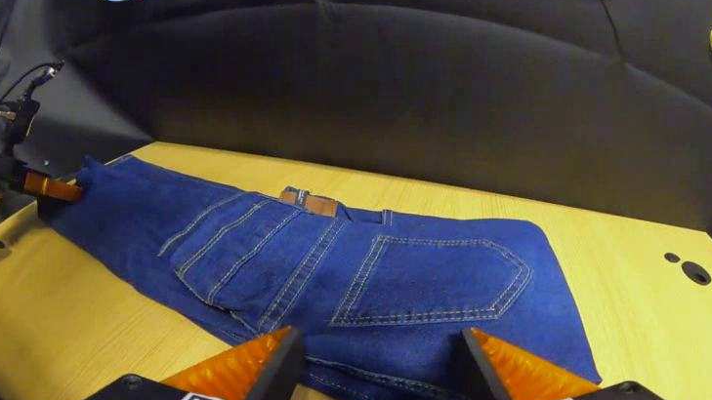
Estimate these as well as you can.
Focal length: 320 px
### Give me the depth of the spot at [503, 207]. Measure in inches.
approximately 14.6 inches

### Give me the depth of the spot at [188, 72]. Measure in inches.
approximately 15.9 inches

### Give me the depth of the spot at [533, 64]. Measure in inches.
approximately 10.5 inches

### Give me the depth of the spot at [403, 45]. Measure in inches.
approximately 11.9 inches

